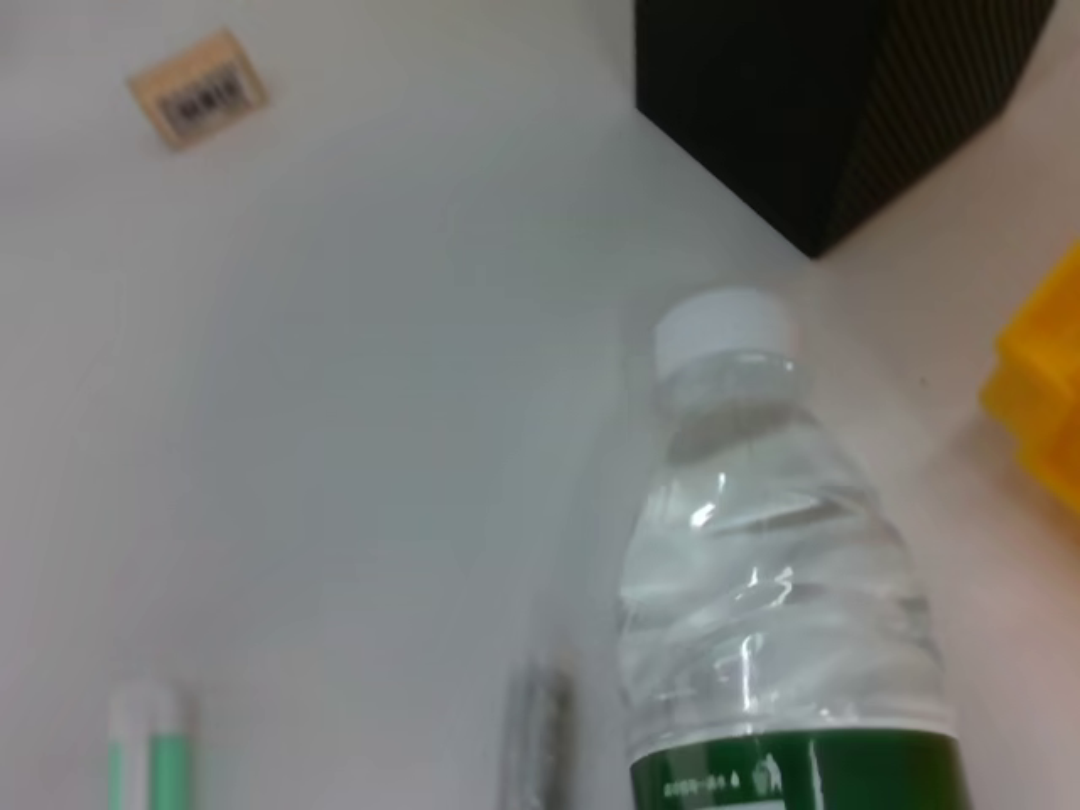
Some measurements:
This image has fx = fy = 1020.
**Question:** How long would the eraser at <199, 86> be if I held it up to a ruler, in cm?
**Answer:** 3 centimeters

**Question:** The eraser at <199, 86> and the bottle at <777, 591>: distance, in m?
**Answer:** 0.21 meters

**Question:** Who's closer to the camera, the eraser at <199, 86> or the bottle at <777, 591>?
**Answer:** The bottle

